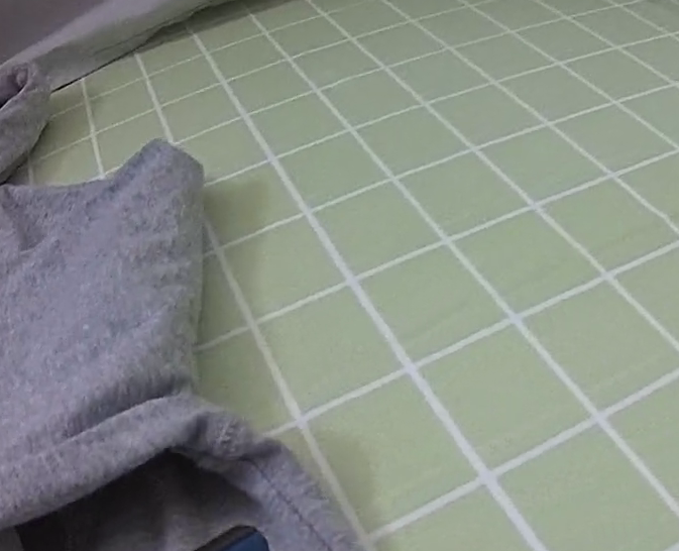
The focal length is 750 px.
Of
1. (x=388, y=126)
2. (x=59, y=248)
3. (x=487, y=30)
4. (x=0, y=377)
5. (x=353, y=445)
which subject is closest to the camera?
(x=353, y=445)

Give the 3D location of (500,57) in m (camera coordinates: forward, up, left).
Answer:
(0.377, 0.116, -0.081)

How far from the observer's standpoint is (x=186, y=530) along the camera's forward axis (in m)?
0.195

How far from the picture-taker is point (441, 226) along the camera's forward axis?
0.929 ft

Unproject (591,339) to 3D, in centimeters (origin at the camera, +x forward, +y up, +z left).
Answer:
(23.0, -2.0, -8.0)

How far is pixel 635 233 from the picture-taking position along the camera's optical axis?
0.859 feet

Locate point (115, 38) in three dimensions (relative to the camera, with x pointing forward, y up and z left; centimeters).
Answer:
(45.2, 15.0, 14.9)

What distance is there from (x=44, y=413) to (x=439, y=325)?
12.9 cm

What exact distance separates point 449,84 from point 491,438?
0.682ft

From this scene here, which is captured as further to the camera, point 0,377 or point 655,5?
point 655,5

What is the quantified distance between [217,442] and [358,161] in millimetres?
166

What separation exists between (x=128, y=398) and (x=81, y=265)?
0.083 metres

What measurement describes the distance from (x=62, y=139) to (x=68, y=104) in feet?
0.145

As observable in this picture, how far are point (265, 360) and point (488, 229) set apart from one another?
0.096 metres

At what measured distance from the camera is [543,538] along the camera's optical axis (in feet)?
0.602

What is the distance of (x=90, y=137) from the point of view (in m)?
0.391

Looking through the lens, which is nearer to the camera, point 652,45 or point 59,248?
point 59,248

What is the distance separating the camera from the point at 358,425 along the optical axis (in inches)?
8.75

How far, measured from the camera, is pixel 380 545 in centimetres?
19.2

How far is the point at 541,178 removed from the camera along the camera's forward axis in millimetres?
295

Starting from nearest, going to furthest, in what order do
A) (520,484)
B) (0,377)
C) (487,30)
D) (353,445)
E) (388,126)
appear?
(520,484)
(353,445)
(0,377)
(388,126)
(487,30)

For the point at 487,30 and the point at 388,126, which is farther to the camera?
the point at 487,30

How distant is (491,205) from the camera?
11.29 inches
